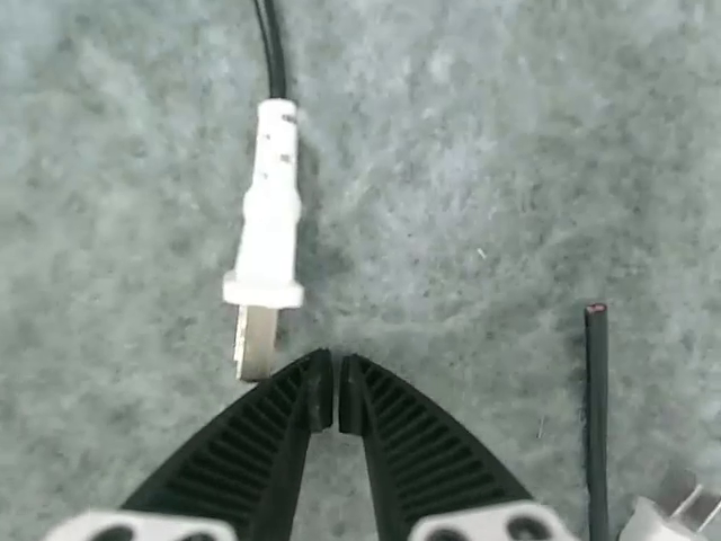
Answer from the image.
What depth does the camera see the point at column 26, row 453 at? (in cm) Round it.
About 14 centimetres.
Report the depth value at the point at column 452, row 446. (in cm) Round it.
About 10 centimetres.
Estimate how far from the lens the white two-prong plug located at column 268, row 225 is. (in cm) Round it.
About 12 centimetres.
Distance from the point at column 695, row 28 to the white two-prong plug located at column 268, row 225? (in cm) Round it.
About 12 centimetres.
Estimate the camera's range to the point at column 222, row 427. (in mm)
About 97 millimetres.
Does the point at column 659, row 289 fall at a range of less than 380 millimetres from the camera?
Yes.
